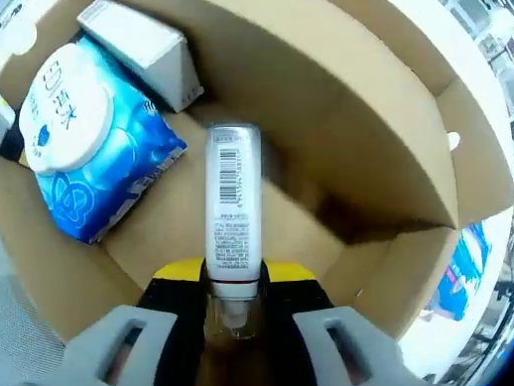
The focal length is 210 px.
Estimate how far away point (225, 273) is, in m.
0.093
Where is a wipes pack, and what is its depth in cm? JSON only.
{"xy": [99, 142], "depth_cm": 9.1}
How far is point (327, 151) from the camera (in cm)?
9.8
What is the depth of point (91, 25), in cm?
9.9
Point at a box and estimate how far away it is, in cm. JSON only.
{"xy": [303, 53], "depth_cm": 6.0}
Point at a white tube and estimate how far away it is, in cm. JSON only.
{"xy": [234, 164], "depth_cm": 9.9}
